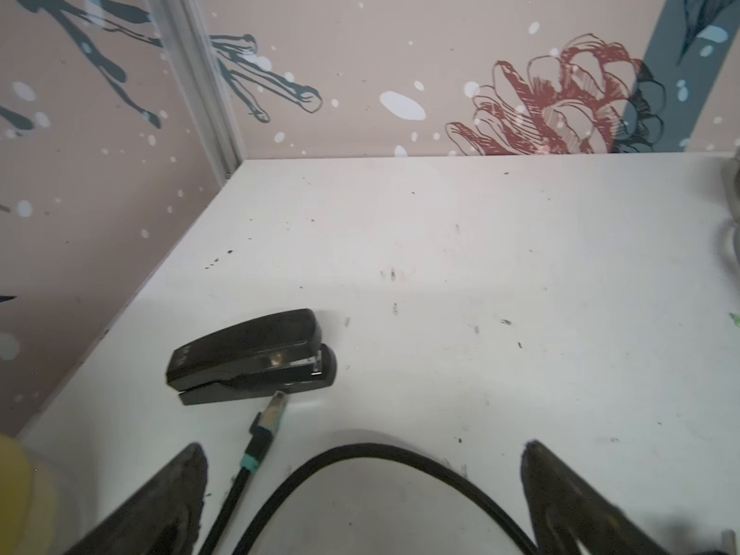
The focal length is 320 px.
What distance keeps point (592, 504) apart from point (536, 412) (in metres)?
0.144

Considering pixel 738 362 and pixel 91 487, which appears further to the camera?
pixel 738 362

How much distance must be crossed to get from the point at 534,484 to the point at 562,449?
0.400ft

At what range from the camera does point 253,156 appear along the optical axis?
1.663 ft

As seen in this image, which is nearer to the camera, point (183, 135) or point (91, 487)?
point (91, 487)

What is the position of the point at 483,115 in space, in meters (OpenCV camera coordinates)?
(0.153, -0.206, 0.435)

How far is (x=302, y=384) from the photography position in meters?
0.216

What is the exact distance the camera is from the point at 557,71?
0.397 m

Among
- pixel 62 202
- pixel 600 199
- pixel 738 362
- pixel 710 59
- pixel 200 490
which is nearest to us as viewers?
pixel 200 490

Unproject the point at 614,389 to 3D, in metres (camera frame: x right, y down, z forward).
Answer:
(0.153, 0.066, 0.206)

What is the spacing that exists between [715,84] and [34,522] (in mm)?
698

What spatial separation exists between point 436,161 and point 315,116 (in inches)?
7.36

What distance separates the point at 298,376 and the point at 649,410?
0.217 m

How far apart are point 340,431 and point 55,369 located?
28.3 cm

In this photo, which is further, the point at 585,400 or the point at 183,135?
the point at 183,135

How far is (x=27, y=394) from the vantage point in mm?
264

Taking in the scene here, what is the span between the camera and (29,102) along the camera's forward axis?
257 mm

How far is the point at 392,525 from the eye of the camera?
0.166 metres

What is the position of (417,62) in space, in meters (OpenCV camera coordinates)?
(0.059, -0.256, 0.406)

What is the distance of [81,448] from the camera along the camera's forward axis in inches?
7.91

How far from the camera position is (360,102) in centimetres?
44.3

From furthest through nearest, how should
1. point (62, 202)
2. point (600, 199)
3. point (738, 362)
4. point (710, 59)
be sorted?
point (710, 59) → point (600, 199) → point (62, 202) → point (738, 362)

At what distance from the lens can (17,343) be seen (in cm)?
25.5
